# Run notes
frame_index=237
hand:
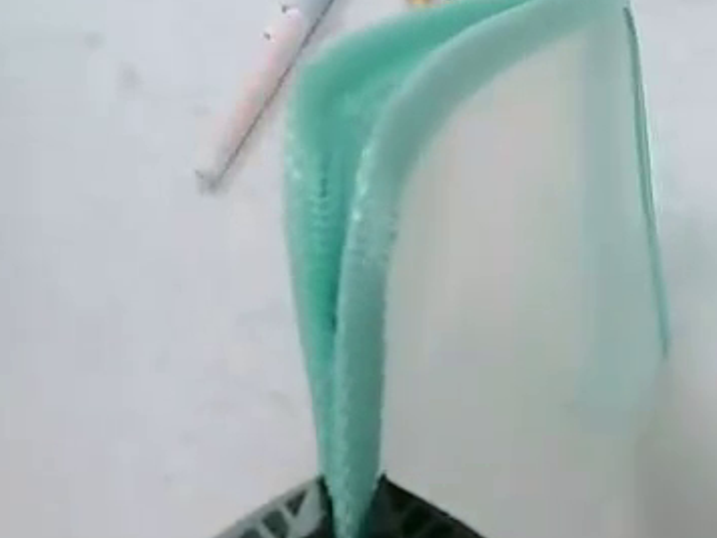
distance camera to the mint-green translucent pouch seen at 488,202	31.5 centimeters
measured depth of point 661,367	30.2 centimeters
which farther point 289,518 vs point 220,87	point 220,87
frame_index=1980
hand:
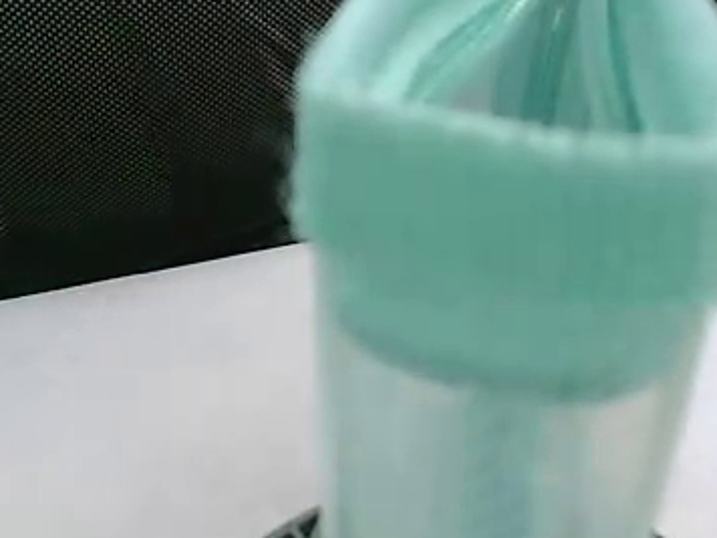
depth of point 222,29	59.4 centimeters
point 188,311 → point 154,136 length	20.9 centimeters
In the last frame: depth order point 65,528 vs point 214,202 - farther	point 214,202
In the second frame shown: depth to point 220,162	64.9 centimeters
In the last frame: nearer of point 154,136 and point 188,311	point 188,311
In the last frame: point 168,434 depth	37.0 centimeters
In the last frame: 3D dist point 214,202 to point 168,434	31.8 centimeters
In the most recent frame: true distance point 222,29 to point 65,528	36.2 centimeters
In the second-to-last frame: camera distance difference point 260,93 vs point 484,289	8.5 centimeters
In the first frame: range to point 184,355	38.7 centimeters
